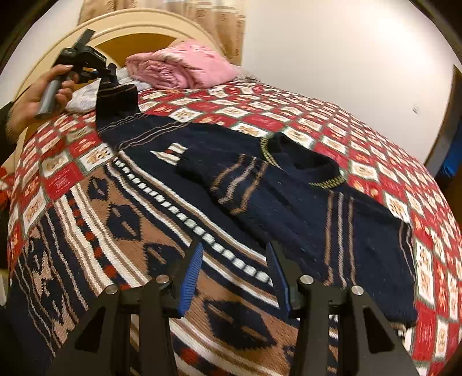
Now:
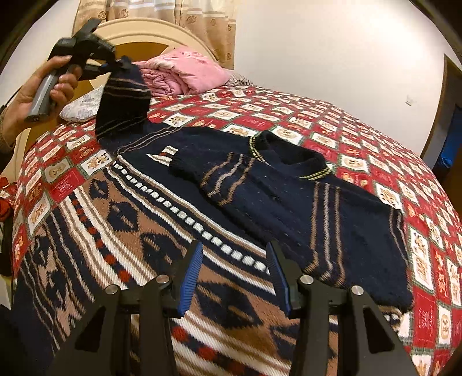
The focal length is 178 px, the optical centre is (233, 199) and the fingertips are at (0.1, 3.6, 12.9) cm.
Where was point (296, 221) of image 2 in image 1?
[311, 234]
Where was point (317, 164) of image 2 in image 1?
[329, 170]
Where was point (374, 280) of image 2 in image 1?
[383, 296]
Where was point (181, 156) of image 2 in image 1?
[188, 154]
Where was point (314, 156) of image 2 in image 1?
[327, 162]
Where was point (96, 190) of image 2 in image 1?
[95, 189]
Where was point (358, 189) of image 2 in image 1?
[368, 199]
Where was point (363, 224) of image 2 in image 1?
[373, 235]
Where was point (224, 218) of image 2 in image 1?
[236, 228]
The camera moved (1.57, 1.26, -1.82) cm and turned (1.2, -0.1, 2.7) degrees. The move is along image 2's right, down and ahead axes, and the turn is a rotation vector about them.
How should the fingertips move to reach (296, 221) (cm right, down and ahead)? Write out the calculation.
Match in image 1: (311, 234)
Lens distortion: too large to triangulate
Depth ≈ 20.7 cm
Right of the camera ≈ 7.7 cm
Down from the camera ≈ 2.7 cm
Offset = (right, down, depth) − fingertips = (7.7, 2.7, 20.7) − (0.1, 3.6, 12.9) = (7.6, -0.9, 7.8) cm
Is that point where the fingertips would close? no
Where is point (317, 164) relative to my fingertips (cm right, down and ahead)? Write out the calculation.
Match in image 1: (329, 170)
Lens distortion: too large to triangulate
Depth ≈ 28.3 cm
Right of the camera ≈ 14.7 cm
Down from the camera ≈ -6.0 cm
Offset = (right, down, depth) − fingertips = (14.7, -6.0, 28.3) − (0.1, 3.6, 12.9) = (14.6, -9.6, 15.4) cm
Is that point where the fingertips would close? no
